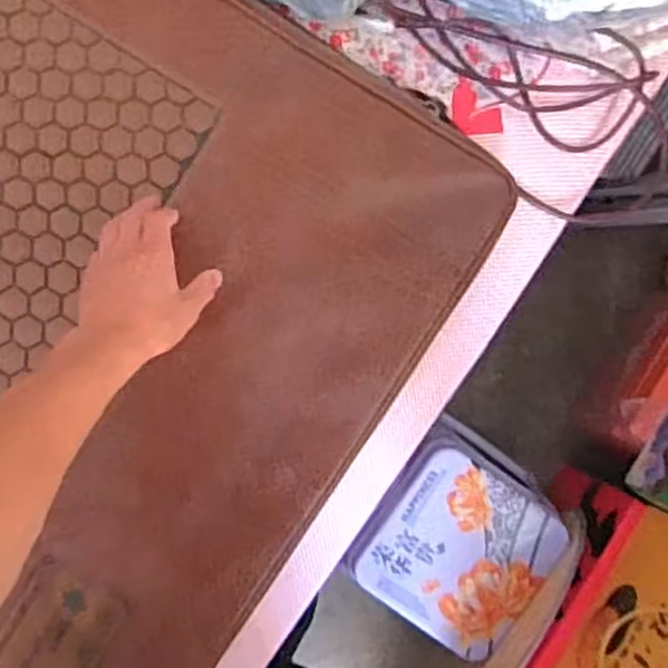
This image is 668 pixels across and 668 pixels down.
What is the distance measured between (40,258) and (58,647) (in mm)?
386

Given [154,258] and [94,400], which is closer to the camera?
[94,400]

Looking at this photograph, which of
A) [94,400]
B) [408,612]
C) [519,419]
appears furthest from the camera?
[519,419]

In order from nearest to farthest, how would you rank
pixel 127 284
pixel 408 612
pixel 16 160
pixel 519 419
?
pixel 127 284, pixel 16 160, pixel 408 612, pixel 519 419

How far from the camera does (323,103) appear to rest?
721 mm

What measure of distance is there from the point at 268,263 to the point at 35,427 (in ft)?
1.062

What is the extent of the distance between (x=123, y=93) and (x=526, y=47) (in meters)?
0.426

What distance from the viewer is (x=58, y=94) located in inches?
28.26

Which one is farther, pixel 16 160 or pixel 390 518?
pixel 390 518

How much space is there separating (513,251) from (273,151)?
28.6 centimetres

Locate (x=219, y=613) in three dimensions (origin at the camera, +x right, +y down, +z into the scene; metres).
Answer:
(-0.117, 0.283, 0.739)

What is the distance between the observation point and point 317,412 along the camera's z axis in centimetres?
73.8

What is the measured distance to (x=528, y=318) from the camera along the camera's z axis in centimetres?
139.3

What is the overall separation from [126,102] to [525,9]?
393 millimetres

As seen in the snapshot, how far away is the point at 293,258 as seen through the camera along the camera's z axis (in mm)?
724

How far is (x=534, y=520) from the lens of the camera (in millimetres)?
1046

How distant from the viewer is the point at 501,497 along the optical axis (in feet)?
3.423

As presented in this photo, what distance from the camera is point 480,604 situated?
1039 millimetres

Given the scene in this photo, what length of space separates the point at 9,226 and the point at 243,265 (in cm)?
23.4

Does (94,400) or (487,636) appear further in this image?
(487,636)

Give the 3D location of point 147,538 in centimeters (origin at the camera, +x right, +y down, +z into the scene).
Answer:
(-18.7, 20.4, 73.0)

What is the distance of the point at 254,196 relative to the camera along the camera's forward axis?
722mm

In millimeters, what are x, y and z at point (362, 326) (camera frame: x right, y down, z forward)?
(27, -7, 733)
